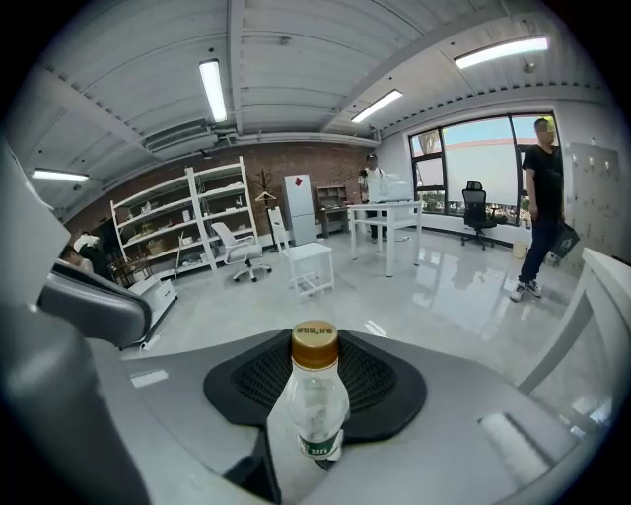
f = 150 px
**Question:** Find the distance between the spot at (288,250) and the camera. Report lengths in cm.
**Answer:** Roughly 120.6 cm.

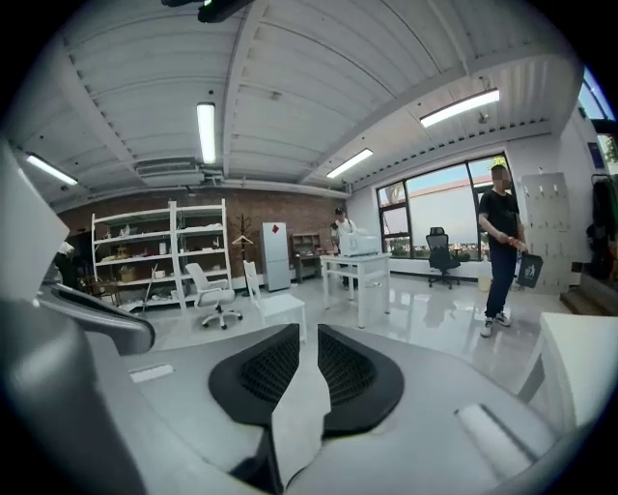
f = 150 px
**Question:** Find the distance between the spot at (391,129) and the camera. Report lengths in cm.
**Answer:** Roughly 186.3 cm.

